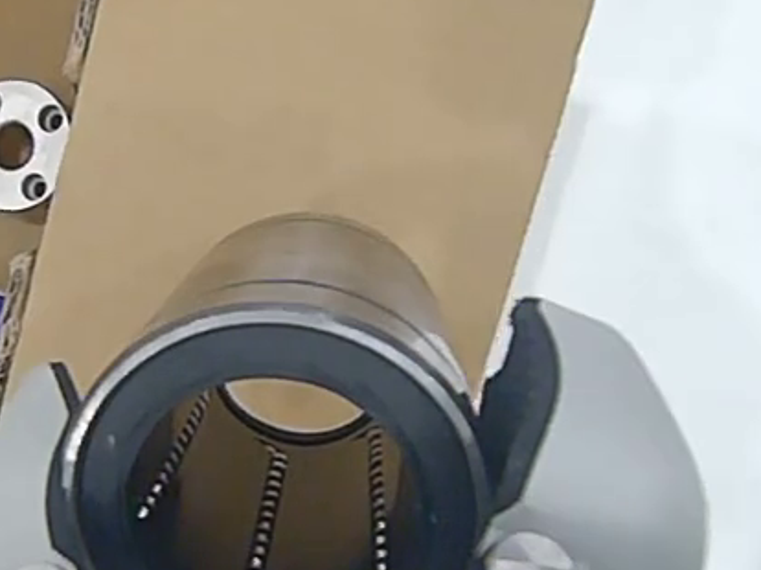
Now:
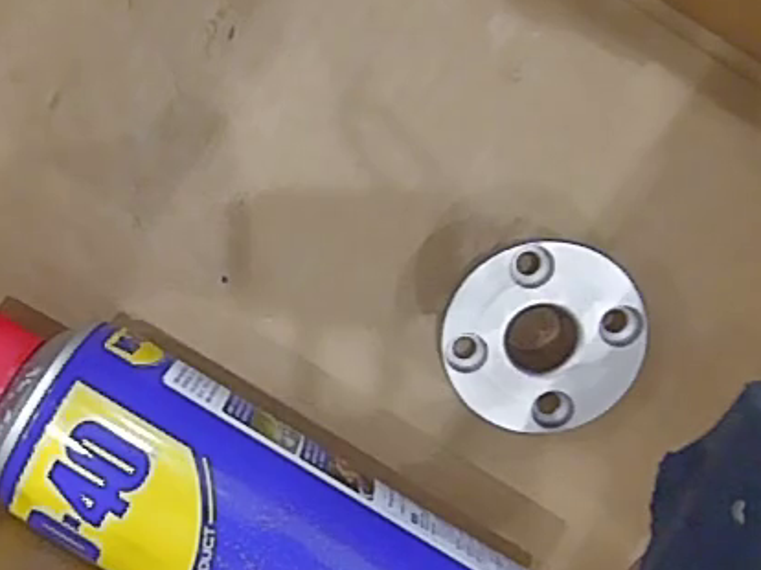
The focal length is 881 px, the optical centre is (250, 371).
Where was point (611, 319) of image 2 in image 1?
[43, 116]
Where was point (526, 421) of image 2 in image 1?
[21, 200]
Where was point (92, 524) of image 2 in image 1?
out of view
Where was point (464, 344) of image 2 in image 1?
out of view
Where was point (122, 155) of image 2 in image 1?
out of view
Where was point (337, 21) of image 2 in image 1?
out of view
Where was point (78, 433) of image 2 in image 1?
out of view
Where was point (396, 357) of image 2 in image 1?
out of view
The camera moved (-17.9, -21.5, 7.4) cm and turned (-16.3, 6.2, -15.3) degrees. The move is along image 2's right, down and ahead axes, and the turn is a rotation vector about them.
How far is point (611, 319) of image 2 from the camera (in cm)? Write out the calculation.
In image 1: (43, 116)
Lens distortion: small
With the camera's turn undone = (43, 116) rotated by (16.3, -6.2, 15.3) degrees = (27, -272)
Shift in y = -272 - 319 = -591 px
Pixels from centre = -272 - 371 = -643 px
Depth = (focal length × move down - pixels from centre × move ahead) / shift = (881 × (-21.5) - (-643) × 7.4) / (-591) = (-18941.5 - (-4758.2)) / (-591) = -14183.3 / (-591) = 24.0 cm
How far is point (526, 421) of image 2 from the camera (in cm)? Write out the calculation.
In image 1: (21, 200)
Lens distortion: small
With the camera's turn undone = (21, 200) rotated by (16.3, -6.2, 15.3) degrees = (-18, -172)
Shift in y = -172 - 421 = -593 px
Pixels from centre = -172 - 371 = -543 px
Depth = (focal length × move down - pixels from centre × move ahead) / shift = (881 × (-21.5) - (-543) × 7.4) / (-593) = (-18941.5 - (-4018.2)) / (-593) = -14923.3 / (-593) = 25.2 cm
